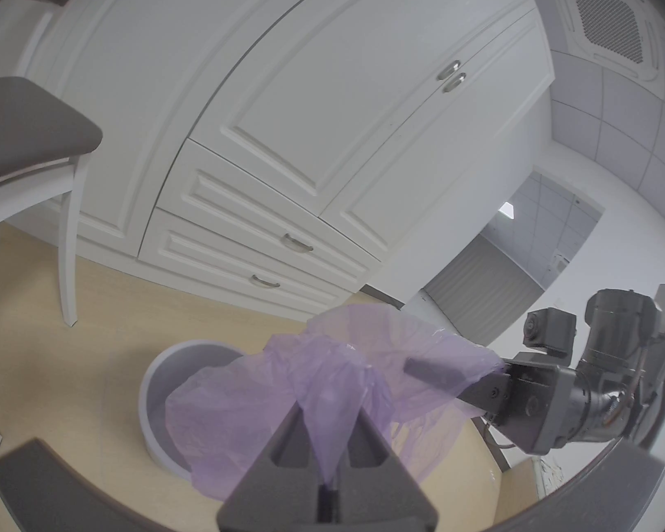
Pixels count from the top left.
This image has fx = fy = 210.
Input: depth from camera for point (247,298)
Output: 73.3 cm
Input: Work out how far point (196,247) is from the camera's viewpoint.
Output: 52.9 cm
Input: Estimate the distance between the camera and point (254,220).
Output: 54.6 cm
Input: what is distance of point (491,200) to the camera
Output: 187.2 cm
Input: What's the length of the vector from point (476,144) to point (247,298)?
Output: 103.6 cm
